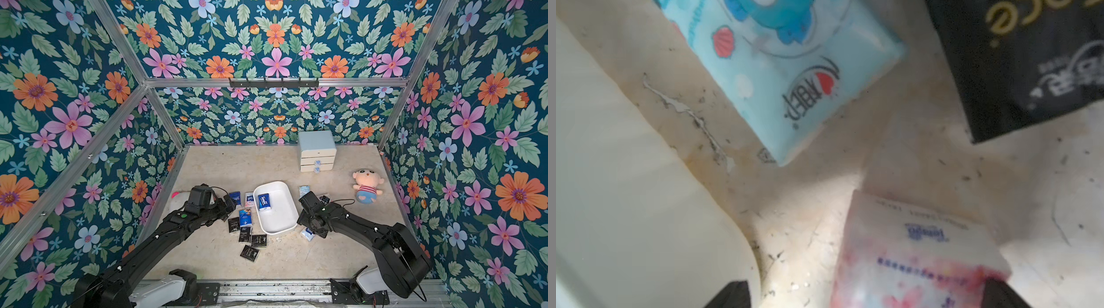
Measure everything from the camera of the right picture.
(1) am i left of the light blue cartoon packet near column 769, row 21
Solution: no
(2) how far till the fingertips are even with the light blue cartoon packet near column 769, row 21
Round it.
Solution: 1 in
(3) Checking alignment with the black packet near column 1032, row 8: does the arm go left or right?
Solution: right
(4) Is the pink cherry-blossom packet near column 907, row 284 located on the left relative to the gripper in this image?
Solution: no
